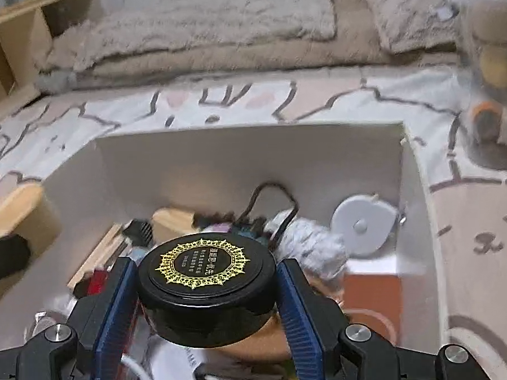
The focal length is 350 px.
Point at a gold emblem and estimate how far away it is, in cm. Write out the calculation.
Position in the image: (206, 259)
Endpoints: (157, 270), (245, 256)
Size in the image = √((245 − 157)² + (270 − 256)²) = 89 px
Real size ≈ 3.0 cm
Distance = focal length × real size ÷ size in the image = 350 × 3.0 ÷ 89 = 11.8 cm
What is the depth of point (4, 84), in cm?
108.0
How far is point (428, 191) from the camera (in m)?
0.17
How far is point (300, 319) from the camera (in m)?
0.09
